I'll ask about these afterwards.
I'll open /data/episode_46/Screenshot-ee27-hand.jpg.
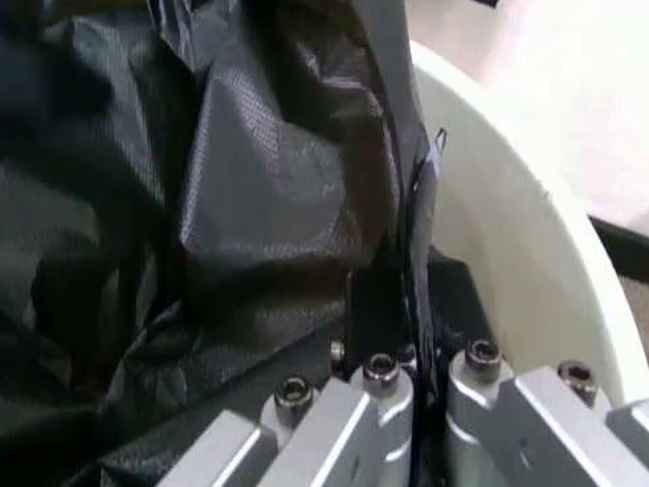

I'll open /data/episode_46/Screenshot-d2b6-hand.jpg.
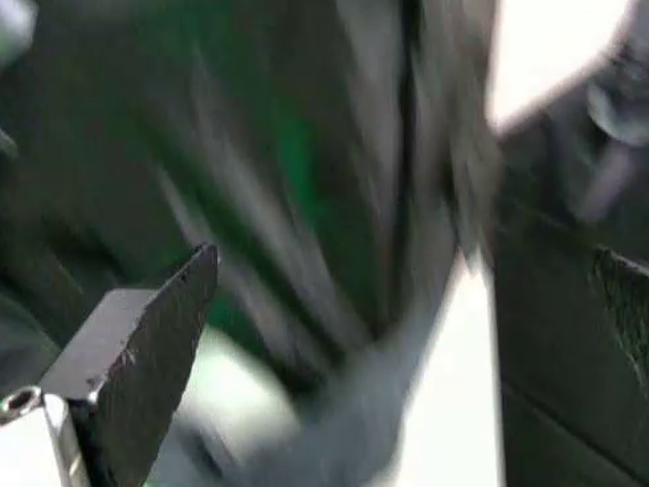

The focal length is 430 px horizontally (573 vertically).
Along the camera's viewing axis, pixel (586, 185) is 0.35 m out.
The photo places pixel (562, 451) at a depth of 0.34 m.
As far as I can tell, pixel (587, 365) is 0.34 m from the camera.
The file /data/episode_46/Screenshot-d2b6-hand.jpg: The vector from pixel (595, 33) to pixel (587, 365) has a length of 0.23 m.
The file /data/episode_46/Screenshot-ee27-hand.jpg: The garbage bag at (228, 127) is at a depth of 0.14 m.
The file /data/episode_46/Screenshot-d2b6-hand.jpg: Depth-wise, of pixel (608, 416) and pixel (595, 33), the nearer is pixel (608, 416).
